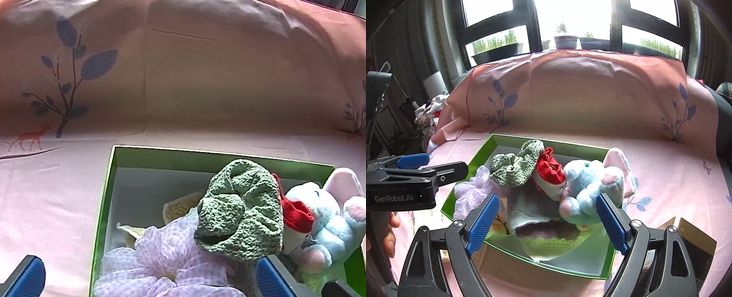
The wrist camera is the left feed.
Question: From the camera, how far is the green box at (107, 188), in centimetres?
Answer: roughly 21.8 cm

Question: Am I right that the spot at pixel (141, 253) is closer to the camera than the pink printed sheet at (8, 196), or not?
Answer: yes

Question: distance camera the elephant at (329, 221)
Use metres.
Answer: roughly 0.218 m

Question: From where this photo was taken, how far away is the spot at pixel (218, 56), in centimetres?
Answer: roughly 37.9 cm

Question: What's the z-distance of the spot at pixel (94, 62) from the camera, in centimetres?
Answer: roughly 34.8 cm

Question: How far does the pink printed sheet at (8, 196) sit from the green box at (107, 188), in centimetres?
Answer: roughly 15.5 cm

